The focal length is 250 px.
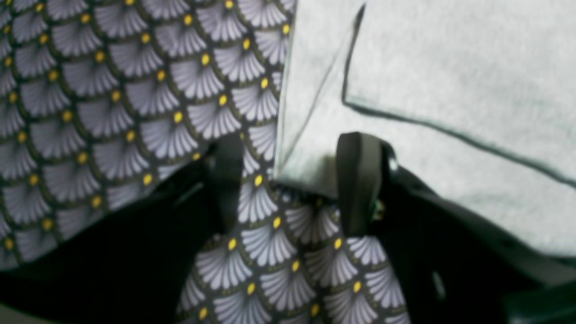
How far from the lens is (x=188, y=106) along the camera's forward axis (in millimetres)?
147

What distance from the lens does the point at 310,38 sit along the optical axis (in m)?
0.159

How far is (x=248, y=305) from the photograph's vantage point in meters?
0.136

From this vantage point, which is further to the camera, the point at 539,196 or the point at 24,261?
the point at 539,196

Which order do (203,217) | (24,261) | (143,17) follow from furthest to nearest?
(143,17)
(24,261)
(203,217)

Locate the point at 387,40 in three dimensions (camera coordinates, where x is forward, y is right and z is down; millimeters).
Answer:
(163, 63, -83)

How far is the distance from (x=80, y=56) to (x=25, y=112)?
0.045m

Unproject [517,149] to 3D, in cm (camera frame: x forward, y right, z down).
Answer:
(15.9, 14.8, -1.0)

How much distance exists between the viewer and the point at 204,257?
5.38 inches

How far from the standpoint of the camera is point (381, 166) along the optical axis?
0.281 ft

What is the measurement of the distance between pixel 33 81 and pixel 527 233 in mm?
315

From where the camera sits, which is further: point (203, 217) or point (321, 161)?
point (321, 161)

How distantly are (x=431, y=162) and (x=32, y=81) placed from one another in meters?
0.247

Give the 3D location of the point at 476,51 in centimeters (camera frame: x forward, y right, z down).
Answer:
(16.7, 12.7, -7.8)

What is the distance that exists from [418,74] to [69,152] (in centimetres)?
21.8

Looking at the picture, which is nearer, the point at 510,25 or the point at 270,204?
the point at 270,204

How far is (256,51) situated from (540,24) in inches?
8.19

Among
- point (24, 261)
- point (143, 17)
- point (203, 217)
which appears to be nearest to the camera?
point (203, 217)

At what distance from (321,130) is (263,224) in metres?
0.066

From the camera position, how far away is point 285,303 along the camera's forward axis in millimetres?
138

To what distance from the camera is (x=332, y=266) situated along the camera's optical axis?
0.143 meters

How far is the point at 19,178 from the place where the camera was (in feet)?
0.437

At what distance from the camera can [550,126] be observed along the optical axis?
0.536ft
